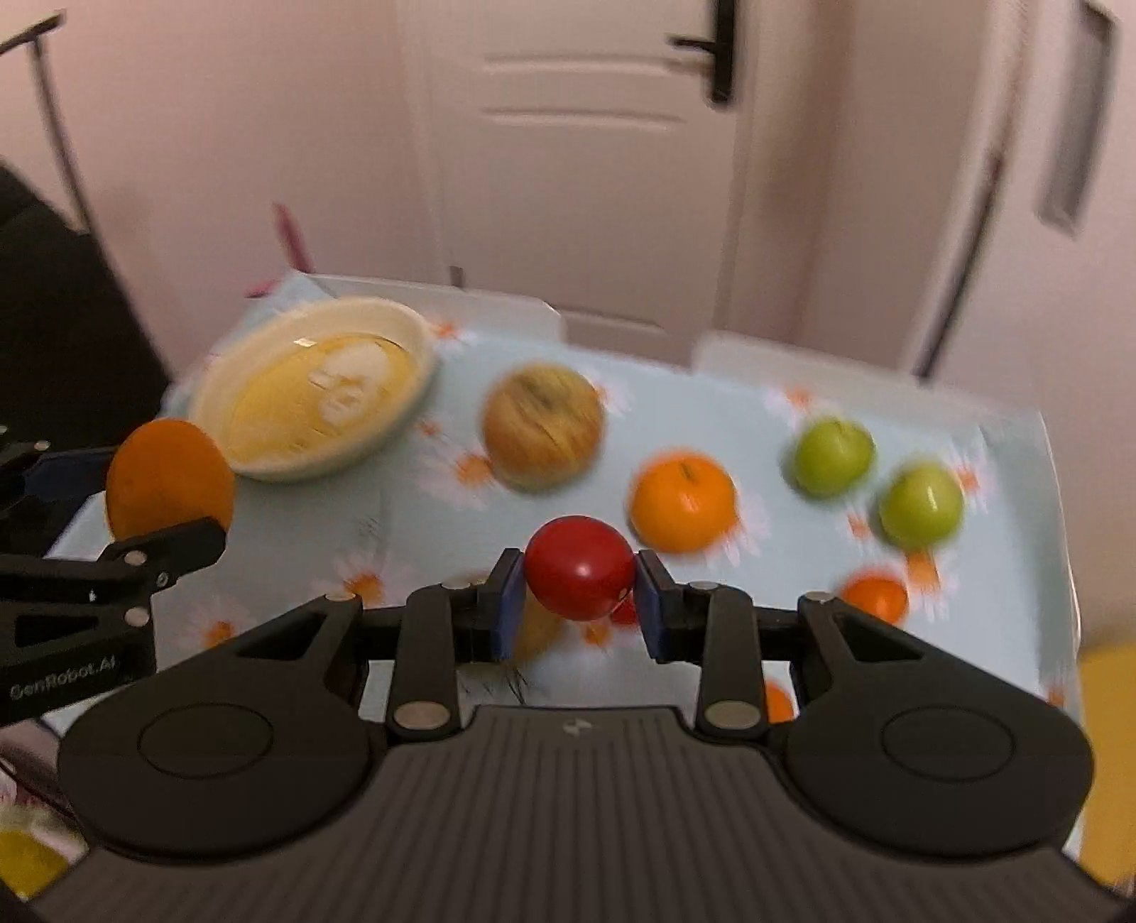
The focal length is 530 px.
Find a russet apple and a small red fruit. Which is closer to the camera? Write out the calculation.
Russet apple: at (544, 424), depth ~ 27.9 cm
Small red fruit: at (579, 569), depth ~ 12.7 cm
Compare the depths: 12.7 < 27.9
Closer: small red fruit
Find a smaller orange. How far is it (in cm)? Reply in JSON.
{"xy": [684, 503], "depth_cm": 26.1}
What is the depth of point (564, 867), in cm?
3.5
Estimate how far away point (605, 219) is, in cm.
122.5
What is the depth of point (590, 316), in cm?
144.6
